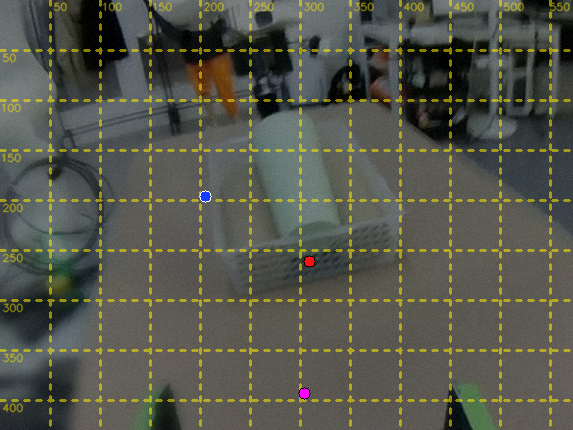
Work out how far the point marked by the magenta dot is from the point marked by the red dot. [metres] approx. 0.16 m
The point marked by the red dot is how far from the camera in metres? approx. 0.55 m
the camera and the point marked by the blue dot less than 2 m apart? yes
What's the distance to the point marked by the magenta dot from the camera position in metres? approx. 0.43 m
